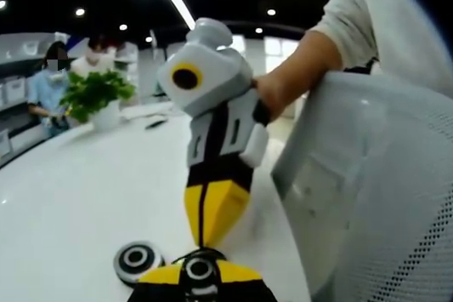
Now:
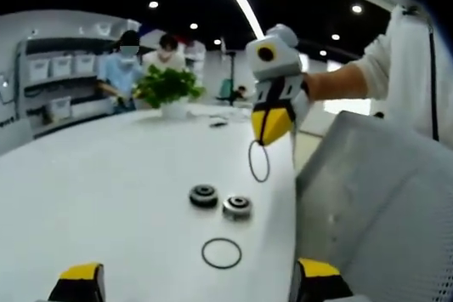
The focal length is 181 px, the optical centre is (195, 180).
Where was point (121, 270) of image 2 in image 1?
out of view
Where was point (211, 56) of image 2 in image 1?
[143, 55]
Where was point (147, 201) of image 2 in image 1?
[63, 283]
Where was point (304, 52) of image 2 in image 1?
[239, 33]
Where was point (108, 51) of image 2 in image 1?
[38, 70]
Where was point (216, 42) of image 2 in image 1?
[147, 39]
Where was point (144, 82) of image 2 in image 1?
[67, 95]
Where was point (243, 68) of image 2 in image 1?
hidden
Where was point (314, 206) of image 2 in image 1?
[313, 217]
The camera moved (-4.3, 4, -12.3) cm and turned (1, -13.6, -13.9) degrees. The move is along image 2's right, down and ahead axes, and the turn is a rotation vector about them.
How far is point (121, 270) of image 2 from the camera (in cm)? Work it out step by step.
In image 1: out of view, so can't triangulate
Depth ≈ 15.6 cm
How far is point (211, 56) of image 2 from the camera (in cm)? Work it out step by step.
In image 1: (143, 55)
Lens distortion: too large to triangulate
Depth ≈ 428.3 cm
